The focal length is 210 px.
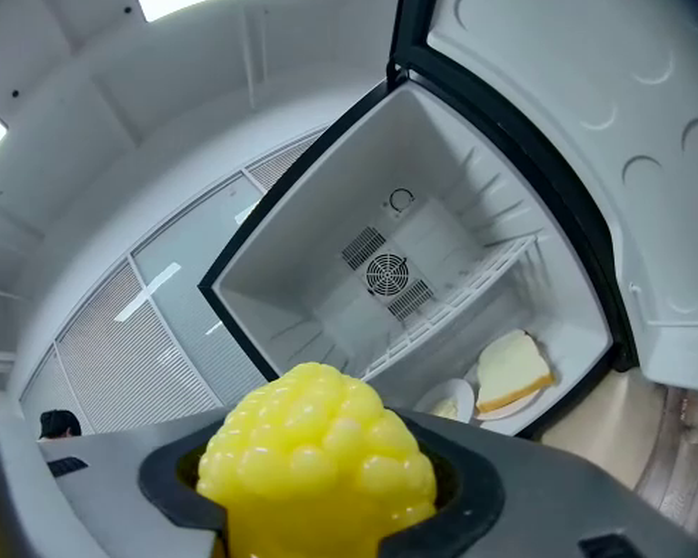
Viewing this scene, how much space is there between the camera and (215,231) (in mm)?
1323

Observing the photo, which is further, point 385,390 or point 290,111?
point 290,111

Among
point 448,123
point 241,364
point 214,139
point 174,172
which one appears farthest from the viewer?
point 214,139

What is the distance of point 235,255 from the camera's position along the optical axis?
0.25 meters

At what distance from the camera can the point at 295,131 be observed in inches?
67.71

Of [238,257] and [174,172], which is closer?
[238,257]

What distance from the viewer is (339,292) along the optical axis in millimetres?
437

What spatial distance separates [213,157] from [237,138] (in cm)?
29.7

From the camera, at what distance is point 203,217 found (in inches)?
52.56

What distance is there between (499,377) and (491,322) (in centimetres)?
14.0

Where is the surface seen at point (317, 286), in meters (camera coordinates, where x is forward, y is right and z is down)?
(0.440, -0.064, 0.016)

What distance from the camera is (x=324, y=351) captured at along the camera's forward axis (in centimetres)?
37.3

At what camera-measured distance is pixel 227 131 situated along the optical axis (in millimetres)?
1613

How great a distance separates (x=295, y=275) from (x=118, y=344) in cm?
165.3

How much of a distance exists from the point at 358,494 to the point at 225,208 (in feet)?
5.64

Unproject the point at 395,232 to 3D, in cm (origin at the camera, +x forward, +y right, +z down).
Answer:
(41.5, 9.1, -8.9)

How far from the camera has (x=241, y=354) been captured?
1133 mm

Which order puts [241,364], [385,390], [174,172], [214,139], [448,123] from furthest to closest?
[214,139] → [174,172] → [241,364] → [385,390] → [448,123]

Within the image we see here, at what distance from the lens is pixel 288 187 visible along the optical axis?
23.4 centimetres

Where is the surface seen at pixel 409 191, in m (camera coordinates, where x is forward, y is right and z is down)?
(0.405, 0.119, -0.168)

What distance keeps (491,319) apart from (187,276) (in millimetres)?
1581

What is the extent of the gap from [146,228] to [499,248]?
2025 millimetres

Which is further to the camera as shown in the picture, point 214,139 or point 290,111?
point 290,111
